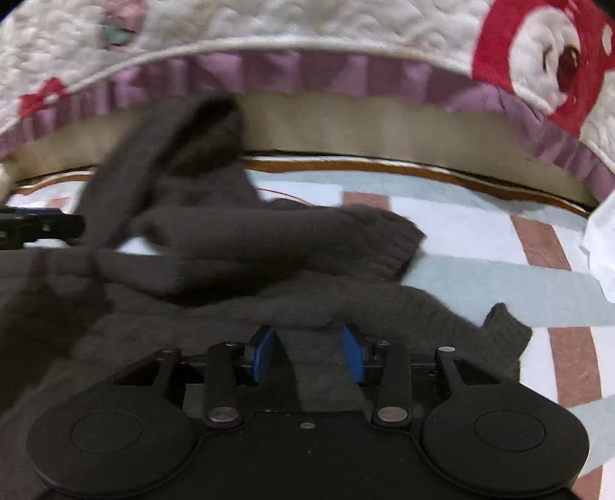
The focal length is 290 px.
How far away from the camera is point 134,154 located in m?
0.226

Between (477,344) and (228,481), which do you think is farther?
(477,344)

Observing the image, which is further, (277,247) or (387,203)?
(387,203)

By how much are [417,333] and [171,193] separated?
20.7cm

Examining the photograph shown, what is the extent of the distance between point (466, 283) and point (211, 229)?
0.176 metres

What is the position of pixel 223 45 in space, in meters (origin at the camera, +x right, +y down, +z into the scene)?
(-0.079, -0.205, 0.199)

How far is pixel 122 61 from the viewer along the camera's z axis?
202mm

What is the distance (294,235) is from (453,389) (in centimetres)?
12.3

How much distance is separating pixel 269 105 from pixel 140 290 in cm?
21.5

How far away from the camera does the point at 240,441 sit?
5.0 cm

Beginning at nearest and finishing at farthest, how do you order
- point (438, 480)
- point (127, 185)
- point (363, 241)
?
point (438, 480) → point (363, 241) → point (127, 185)

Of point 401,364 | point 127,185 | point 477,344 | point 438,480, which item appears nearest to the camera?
point 438,480

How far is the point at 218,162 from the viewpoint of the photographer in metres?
0.241

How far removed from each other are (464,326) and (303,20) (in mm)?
262

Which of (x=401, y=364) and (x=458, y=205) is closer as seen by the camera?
(x=401, y=364)

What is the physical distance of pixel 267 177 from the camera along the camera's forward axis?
26.1cm

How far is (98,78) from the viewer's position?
0.214 metres

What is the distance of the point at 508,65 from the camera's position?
0.152m

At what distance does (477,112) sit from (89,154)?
0.508 metres

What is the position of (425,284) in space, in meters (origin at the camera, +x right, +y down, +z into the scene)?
(0.080, 0.011, 0.185)

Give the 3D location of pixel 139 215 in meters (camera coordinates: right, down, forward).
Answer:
(-0.138, -0.042, 0.204)

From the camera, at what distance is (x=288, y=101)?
253 mm

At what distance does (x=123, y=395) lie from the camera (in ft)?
0.187
